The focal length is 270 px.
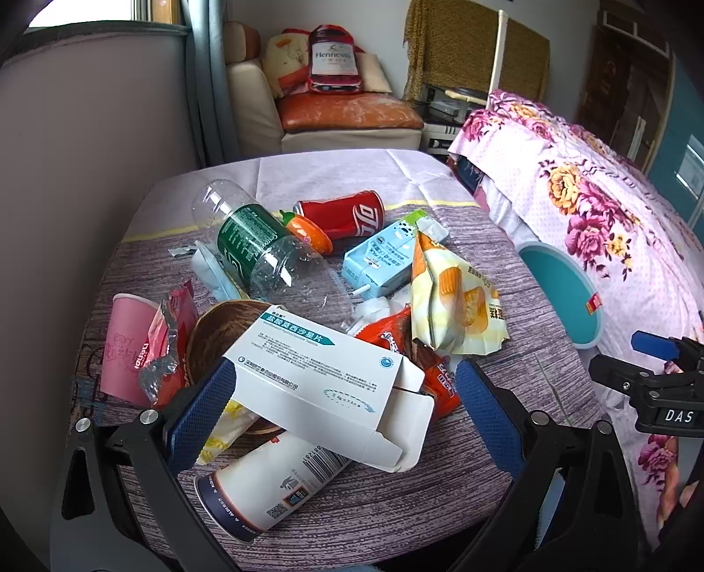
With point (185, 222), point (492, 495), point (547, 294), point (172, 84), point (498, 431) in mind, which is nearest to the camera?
point (498, 431)

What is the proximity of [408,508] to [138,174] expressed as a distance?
0.812 m

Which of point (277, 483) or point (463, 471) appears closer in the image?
point (277, 483)

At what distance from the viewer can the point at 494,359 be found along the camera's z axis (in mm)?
229

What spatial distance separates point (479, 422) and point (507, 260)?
0.999ft

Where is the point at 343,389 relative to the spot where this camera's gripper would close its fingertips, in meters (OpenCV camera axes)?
(0.000, 0.027, 0.025)

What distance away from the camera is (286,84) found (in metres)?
1.057

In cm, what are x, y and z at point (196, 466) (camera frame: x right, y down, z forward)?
(-12.0, 14.5, 15.9)

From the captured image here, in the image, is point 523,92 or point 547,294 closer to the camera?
point 547,294

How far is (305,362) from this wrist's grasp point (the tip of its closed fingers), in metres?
0.046

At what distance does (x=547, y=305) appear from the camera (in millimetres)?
272

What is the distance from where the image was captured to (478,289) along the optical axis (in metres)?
0.210

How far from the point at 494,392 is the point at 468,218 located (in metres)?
0.348

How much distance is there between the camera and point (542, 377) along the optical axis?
8.43 inches

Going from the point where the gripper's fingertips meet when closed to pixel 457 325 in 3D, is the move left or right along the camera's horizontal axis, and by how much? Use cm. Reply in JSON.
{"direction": "right", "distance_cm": 8.3}

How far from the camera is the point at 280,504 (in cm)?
11.8

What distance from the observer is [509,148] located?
1.866ft

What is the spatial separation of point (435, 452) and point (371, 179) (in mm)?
395

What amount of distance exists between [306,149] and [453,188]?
2.713ft

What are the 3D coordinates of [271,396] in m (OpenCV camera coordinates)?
(-0.044, 0.066, 0.151)

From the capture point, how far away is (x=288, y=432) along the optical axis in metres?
0.155

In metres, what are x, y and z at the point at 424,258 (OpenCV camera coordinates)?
(0.063, -0.023, 0.206)

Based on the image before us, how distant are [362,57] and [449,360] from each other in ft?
5.489

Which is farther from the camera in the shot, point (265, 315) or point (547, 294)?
point (547, 294)

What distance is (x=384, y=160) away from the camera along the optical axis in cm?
47.0

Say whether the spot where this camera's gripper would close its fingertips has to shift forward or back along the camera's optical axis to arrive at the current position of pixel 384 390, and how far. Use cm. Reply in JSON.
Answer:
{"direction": "forward", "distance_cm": 2.7}

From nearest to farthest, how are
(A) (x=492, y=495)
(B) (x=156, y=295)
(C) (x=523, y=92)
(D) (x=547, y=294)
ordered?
1. (A) (x=492, y=495)
2. (B) (x=156, y=295)
3. (D) (x=547, y=294)
4. (C) (x=523, y=92)
